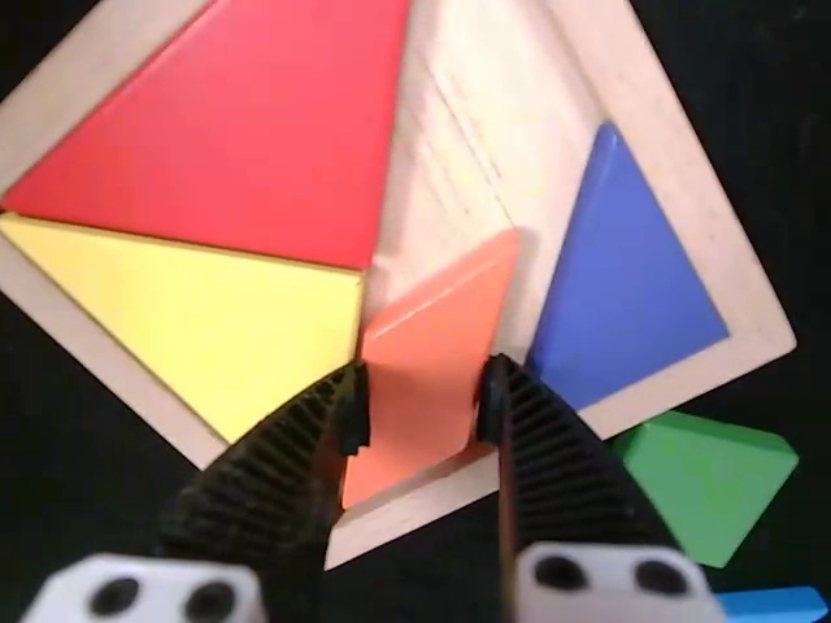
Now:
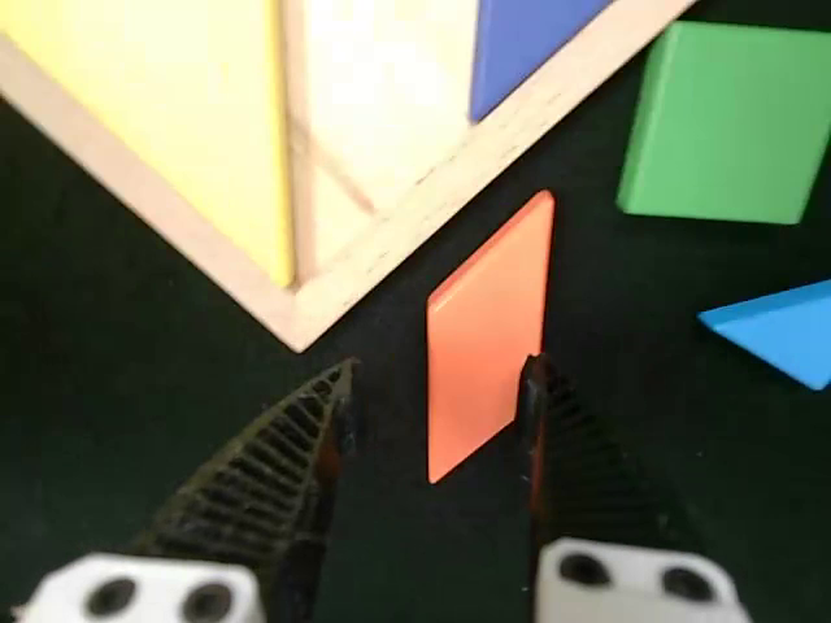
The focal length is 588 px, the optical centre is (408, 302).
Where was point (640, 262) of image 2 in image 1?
hidden
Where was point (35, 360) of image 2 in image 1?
[43, 545]
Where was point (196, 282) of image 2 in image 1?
hidden
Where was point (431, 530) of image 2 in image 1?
out of view
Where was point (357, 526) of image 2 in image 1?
out of view
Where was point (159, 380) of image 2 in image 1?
hidden
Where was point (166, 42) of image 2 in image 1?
[211, 354]
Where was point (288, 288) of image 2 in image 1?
hidden
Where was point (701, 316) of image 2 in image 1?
hidden
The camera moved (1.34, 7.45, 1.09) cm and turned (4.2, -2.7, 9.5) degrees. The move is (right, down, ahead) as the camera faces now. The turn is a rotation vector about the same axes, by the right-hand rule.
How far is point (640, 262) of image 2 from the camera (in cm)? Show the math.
In image 1: hidden, so can't triangulate
Estimated depth ≈ 13.3 cm
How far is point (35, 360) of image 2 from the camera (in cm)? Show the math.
In image 1: (43, 545)
Lens distortion: small
Corrected for the turn = (43, 545) rotated by (-4.2, 2.7, -9.5) degrees = (116, 646)
Parallax in y = 646 - 360 = 286 px
Pixels from centre = 646 - 302 = 344 px
Depth = (focal length * move down - pixels from centre * move ahead) / parallax = (588 * 7.45 - 344 * 1.09) / 286 = (4380.6 - 374.96) / 286 = 4005.64 / 286 = 14.0 cm
